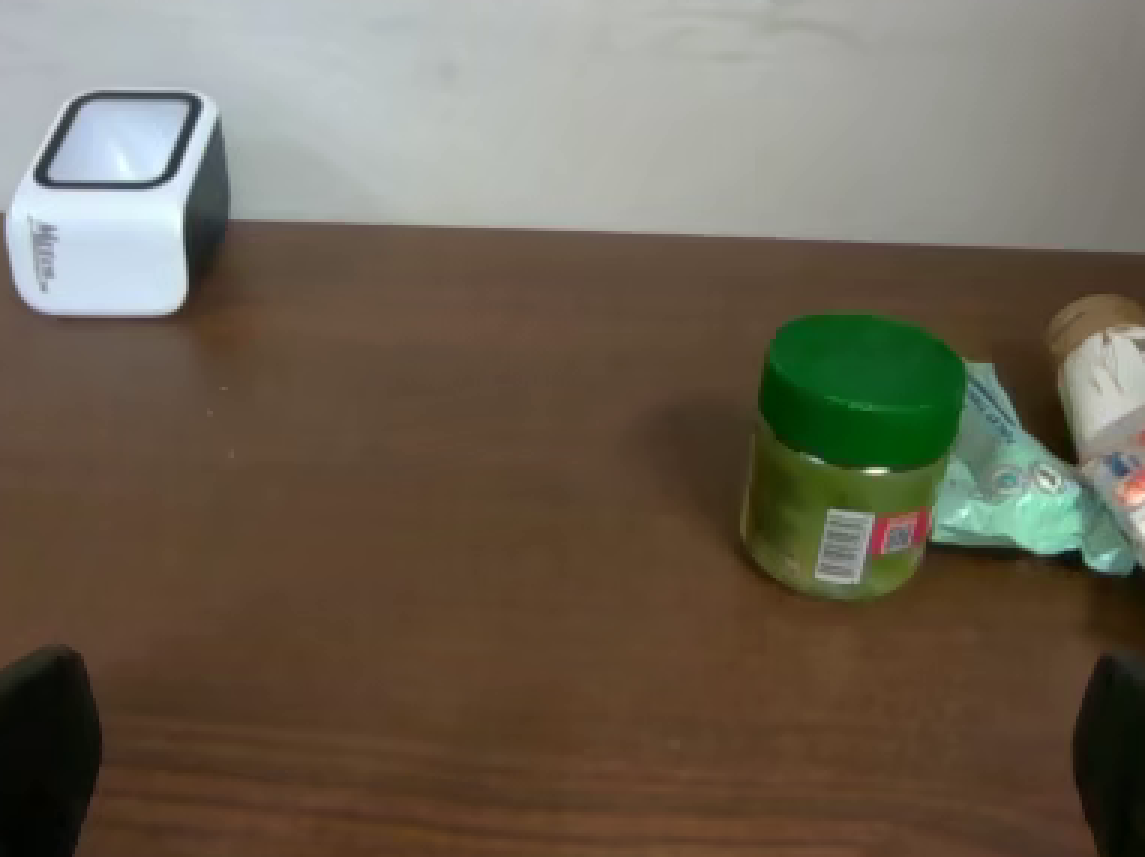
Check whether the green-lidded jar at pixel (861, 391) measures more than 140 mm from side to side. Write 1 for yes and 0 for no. 0
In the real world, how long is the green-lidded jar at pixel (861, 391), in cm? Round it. Roughly 10 cm.
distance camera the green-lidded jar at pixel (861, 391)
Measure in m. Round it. Roughly 0.31 m.
